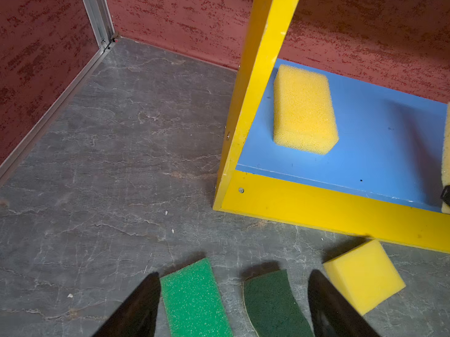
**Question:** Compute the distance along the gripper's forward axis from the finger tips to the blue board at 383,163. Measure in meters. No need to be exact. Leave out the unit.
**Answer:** 0.18

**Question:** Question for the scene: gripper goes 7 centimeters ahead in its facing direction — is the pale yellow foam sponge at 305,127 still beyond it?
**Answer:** yep

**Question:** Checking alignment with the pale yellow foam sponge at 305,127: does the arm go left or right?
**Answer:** right

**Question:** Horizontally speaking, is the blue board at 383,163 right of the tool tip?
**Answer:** yep

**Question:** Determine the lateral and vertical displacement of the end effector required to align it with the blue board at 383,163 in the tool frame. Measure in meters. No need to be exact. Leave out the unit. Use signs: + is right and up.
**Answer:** (0.19, -0.03)

